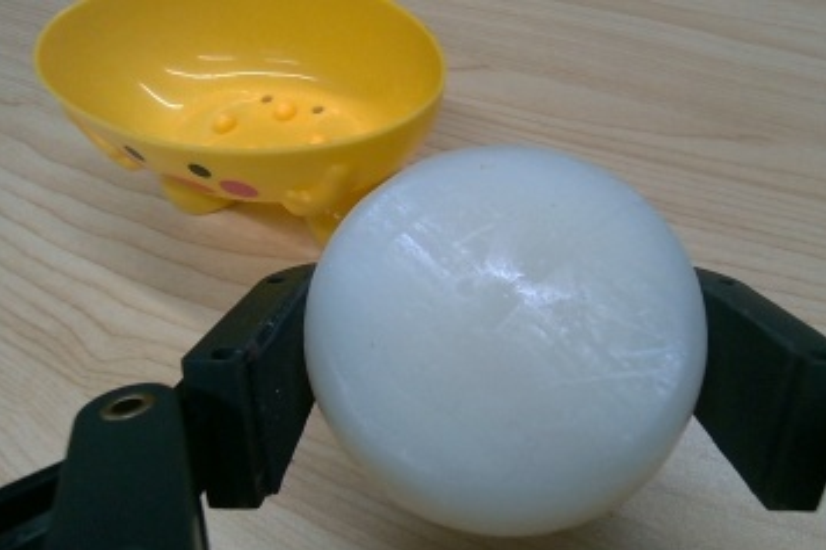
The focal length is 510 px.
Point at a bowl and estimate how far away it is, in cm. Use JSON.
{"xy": [240, 96], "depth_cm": 18.0}
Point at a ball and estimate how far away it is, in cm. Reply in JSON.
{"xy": [506, 337], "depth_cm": 7.1}
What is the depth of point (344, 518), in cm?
13.2
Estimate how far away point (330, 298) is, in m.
0.077
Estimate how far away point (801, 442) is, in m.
0.069
